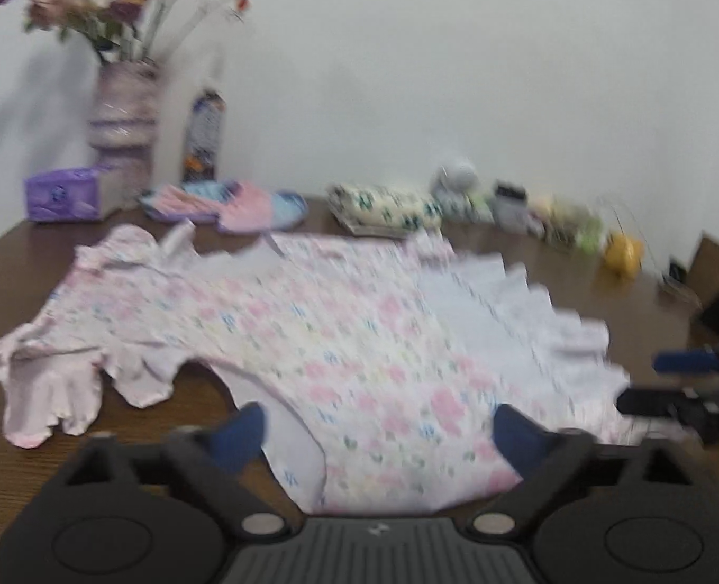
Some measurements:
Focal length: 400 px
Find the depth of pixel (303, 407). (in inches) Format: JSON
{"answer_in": 8.7}
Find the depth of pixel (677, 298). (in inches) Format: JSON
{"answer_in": 27.0}
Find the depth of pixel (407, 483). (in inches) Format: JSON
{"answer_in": 7.2}
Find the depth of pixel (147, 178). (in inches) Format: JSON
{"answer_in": 24.6}
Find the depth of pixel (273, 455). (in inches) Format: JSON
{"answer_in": 7.3}
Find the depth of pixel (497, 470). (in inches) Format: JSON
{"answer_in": 7.4}
